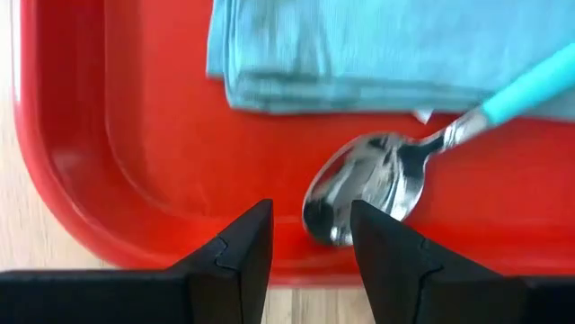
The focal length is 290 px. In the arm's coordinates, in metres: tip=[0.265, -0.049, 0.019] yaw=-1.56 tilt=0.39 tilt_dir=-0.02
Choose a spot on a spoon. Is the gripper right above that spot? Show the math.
Spoon: at (372, 172)
Where the gripper would land: (313, 212)
Error right in the picture ~ 0.024 m
Error up in the picture ~ 0.016 m
Picture right, in the arm's axes = (cos(yaw), sin(yaw)) = (cos(-1.56), sin(-1.56)) = (0.011, -1.000)
Picture up, in the arm's axes = (-sin(yaw), cos(yaw)) = (1.000, 0.011)
Move = error right * picture right + error up * picture up = 0.024 * (0.011, -1.000) + 0.016 * (1.000, 0.011) = (0.016, -0.024) m
New position = tip + move = (0.265, -0.049) + (0.016, -0.024) = (0.281, -0.073) m
Length of the move = sqrt(0.016**2 + (-0.024)**2) = 0.029 m
Lined up (within 0.02 m)? 0.029 >= 0.02, so no
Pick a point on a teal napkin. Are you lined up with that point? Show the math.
Teal napkin: at (308, 55)
Where the gripper would land: (313, 212)
Error right in the picture ~ -0.001 m
Error up in the picture ~ 0.064 m
Picture right, in the arm's axes = (cos(yaw), sin(yaw)) = (cos(-1.56), sin(-1.56)) = (0.011, -1.000)
Picture up, in the arm's axes = (-sin(yaw), cos(yaw)) = (1.000, 0.011)
Move = error right * picture right + error up * picture up = -0.001 * (0.011, -1.000) + 0.064 * (1.000, 0.011) = (0.064, 0.002) m
New position = tip + move = (0.265, -0.049) + (0.064, 0.002) = (0.329, -0.047) m
Length of the move = sqrt(0.064**2 + 0.002**2) = 0.064 m
Lined up (within 0.02 m)? 0.064 >= 0.02, so no
